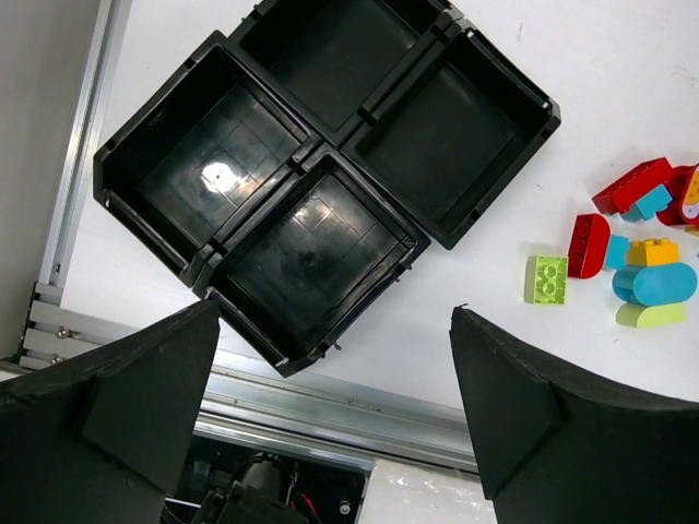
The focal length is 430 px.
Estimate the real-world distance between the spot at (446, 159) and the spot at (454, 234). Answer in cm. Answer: About 11.0 centimeters.
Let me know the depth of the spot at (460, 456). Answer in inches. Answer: About 17.8 inches.
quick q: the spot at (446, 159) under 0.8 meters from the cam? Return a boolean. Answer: True
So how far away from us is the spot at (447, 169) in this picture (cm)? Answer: About 42.3 centimeters.
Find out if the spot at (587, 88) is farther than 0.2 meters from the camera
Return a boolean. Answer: True
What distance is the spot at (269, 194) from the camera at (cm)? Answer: About 34.1 centimeters.
